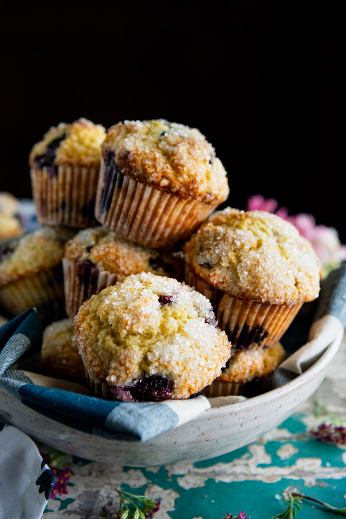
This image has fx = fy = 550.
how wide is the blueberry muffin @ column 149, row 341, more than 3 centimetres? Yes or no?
yes
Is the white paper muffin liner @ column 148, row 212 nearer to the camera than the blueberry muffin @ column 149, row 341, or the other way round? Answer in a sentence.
Between the blueberry muffin @ column 149, row 341 and the white paper muffin liner @ column 148, row 212, the one more in the foreground is the blueberry muffin.
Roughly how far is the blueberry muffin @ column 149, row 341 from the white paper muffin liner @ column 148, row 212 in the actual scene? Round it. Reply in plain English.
Straight-line distance, the blueberry muffin @ column 149, row 341 to the white paper muffin liner @ column 148, row 212: 9 centimetres.
